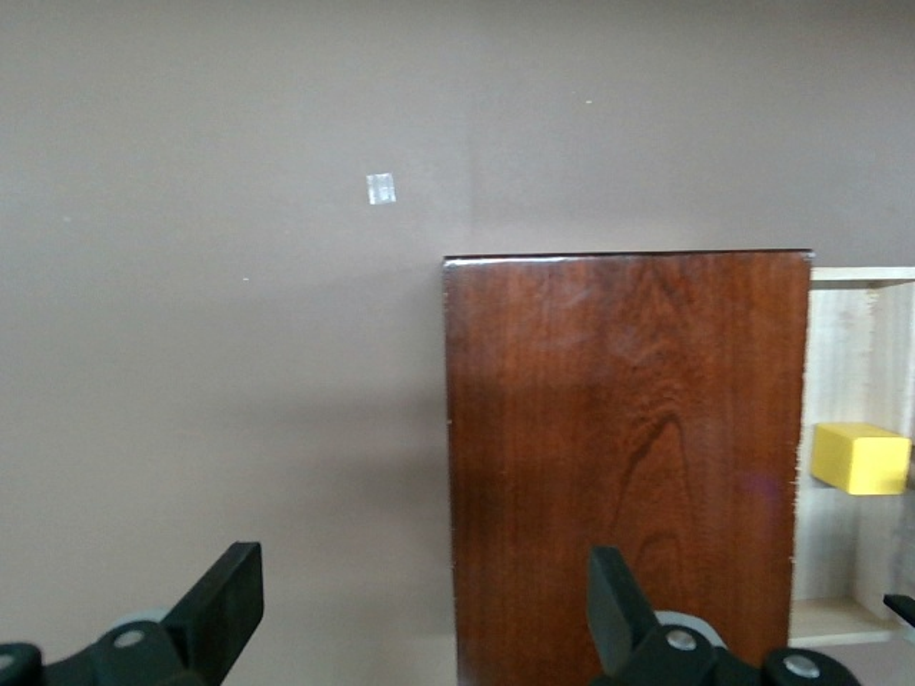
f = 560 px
What's the z-distance of the block at pixel (859, 458) from the camera (m)? No need to be exact. Number only.

0.45

